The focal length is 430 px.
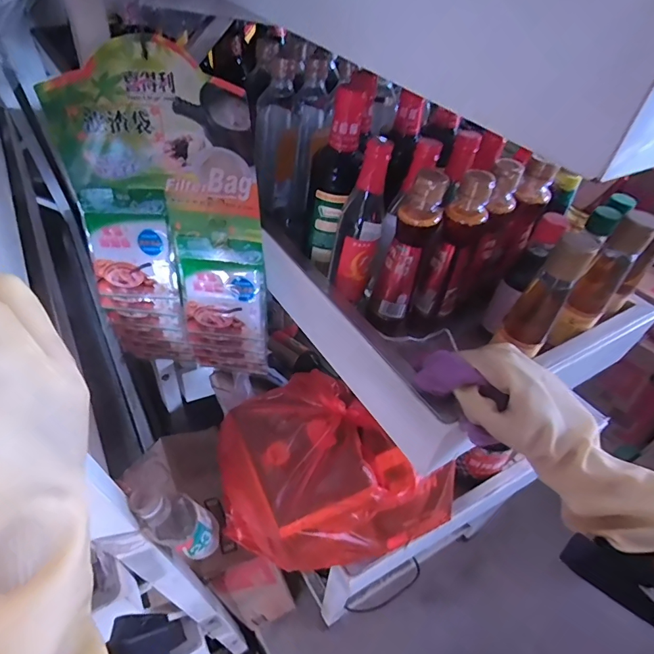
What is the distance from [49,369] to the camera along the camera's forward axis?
0.196 m

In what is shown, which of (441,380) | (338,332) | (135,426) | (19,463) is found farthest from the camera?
(135,426)

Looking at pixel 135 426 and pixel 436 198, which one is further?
pixel 135 426

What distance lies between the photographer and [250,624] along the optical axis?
104.8 cm

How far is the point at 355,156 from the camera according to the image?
53.8 centimetres

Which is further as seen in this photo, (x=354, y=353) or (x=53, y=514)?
(x=354, y=353)

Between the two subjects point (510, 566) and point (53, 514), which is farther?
point (510, 566)

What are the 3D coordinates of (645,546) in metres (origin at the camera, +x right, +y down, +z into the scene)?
(0.251, 0.175, 0.347)

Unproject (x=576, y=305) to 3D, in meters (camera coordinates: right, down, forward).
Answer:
(0.290, -0.023, 0.531)

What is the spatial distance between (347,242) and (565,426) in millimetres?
303

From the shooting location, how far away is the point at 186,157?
0.589 metres

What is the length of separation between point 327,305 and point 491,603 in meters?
1.209

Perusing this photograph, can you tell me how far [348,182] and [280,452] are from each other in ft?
1.206

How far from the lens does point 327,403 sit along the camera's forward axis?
2.040ft

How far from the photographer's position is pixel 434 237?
0.527 meters

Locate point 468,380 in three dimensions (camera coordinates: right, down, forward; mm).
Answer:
(129, 51, 404)

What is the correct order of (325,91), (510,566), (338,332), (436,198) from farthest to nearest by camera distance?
(510,566) → (325,91) → (338,332) → (436,198)

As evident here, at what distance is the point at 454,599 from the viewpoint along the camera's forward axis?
4.069ft

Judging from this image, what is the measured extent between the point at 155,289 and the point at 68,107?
257 mm

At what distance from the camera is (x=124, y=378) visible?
1082mm

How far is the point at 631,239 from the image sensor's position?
47.4cm

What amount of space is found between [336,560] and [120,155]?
2.181ft

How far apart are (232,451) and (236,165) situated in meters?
0.395
